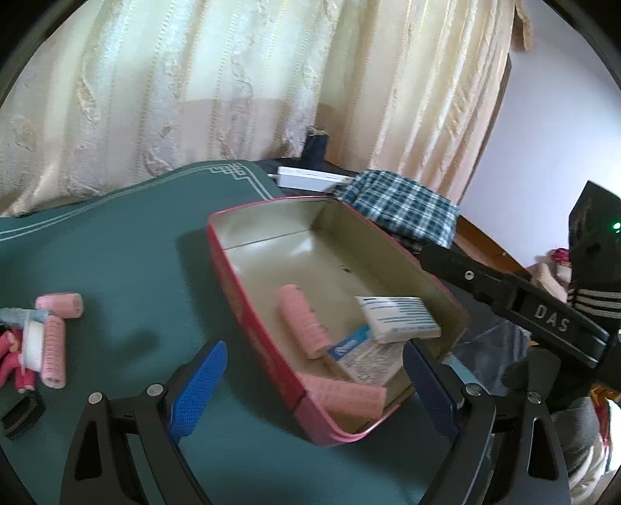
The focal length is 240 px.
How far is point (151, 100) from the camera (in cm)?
24.6
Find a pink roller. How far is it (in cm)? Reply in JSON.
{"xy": [311, 335], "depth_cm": 19.2}
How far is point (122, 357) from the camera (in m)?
0.156
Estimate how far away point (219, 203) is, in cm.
35.3
